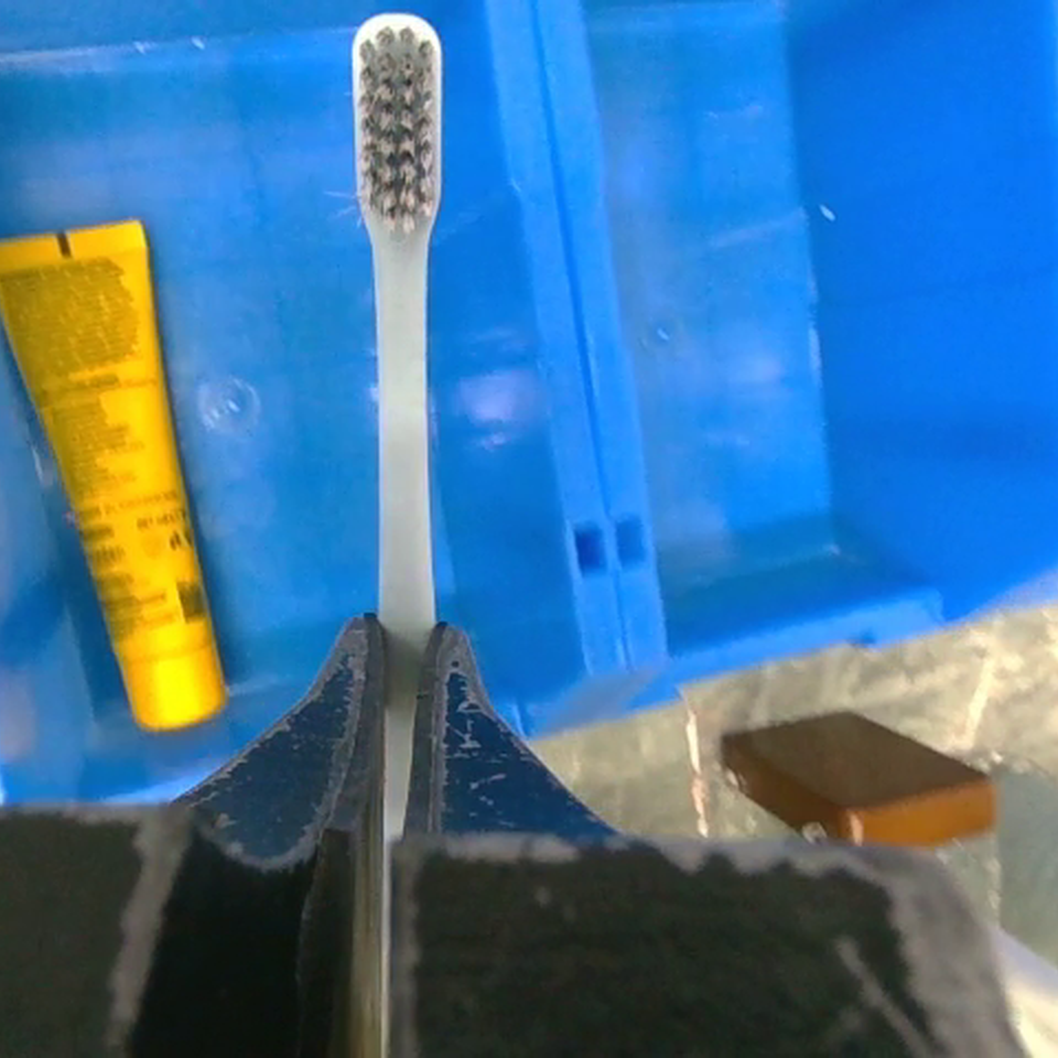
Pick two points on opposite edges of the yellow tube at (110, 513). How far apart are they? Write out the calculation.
True size ≈ 14.8 cm
Edge pixels: (63, 234), (147, 731)
Apparent size = √((147 − 63)² + (731 − 234)²) = 504 px
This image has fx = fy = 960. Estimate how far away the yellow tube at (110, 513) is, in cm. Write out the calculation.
Depth = focal length × true size ÷ apparent size = 960 × 14.8 ÷ 504 = 28.2 cm
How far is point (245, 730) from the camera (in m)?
0.287
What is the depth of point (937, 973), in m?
0.031
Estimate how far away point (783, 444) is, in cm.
36.1
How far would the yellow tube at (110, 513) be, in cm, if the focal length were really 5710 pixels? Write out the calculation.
Depth = focal length × true size ÷ apparent size = 5710 × 14.8 ÷ 504 = 167.7 cm
